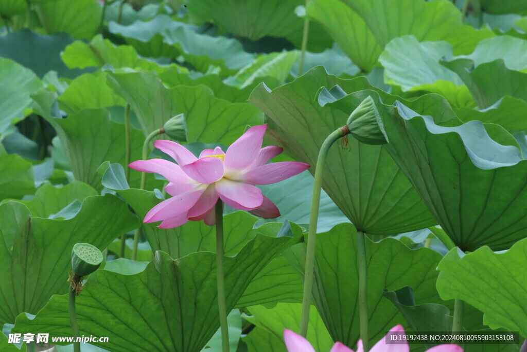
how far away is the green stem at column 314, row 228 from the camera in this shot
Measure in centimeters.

The camera's distance to the green stem at column 314, row 228 comes out to 112.8 cm.

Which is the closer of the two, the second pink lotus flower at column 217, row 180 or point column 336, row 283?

Between the second pink lotus flower at column 217, row 180 and point column 336, row 283, the one more in the foreground is the second pink lotus flower at column 217, row 180.

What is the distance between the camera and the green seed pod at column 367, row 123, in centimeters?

The camera sees the green seed pod at column 367, row 123 at a depth of 108.4 cm.

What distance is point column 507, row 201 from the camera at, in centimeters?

The depth of point column 507, row 201 is 118.2 cm.

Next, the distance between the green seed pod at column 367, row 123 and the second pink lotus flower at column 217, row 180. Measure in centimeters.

The actual distance between the green seed pod at column 367, row 123 and the second pink lotus flower at column 217, row 180 is close to 21.1 cm.

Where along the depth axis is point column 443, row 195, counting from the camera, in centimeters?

Point column 443, row 195 appears at a camera distance of 121.3 cm.

